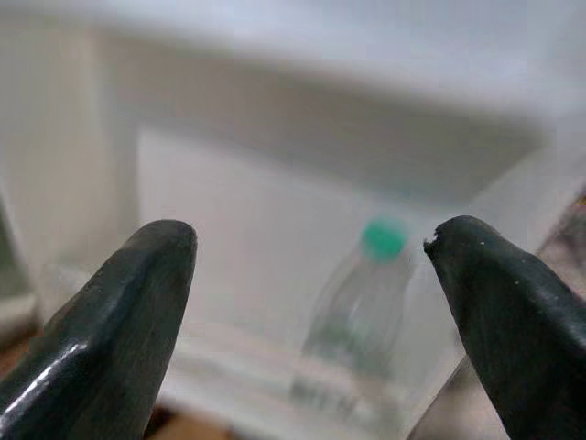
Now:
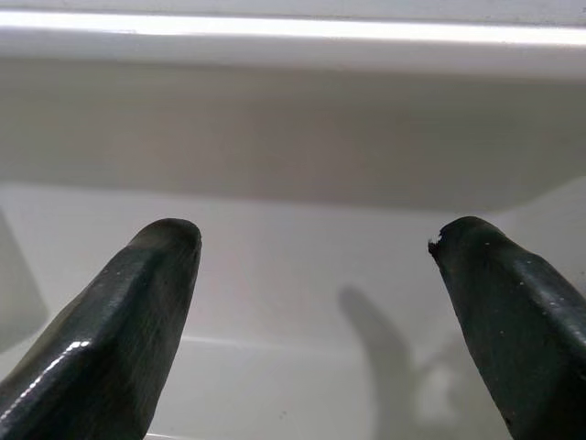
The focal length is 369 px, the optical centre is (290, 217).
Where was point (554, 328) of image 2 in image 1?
on the gripper
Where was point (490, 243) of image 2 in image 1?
on the gripper
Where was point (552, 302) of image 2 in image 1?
on the gripper
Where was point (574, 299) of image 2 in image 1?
on the gripper
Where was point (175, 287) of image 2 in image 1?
on the gripper
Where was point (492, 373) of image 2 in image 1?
on the gripper
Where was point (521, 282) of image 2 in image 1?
on the gripper
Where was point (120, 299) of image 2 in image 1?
on the gripper
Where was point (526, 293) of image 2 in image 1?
on the gripper
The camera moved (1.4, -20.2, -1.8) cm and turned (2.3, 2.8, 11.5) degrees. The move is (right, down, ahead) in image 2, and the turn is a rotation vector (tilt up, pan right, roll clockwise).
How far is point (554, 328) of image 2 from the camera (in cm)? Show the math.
In image 1: it moves with the camera, so can't triangulate
Depth: about 5.9 cm
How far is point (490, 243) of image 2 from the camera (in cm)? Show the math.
In image 1: it moves with the camera, so can't triangulate
Depth: about 7.8 cm
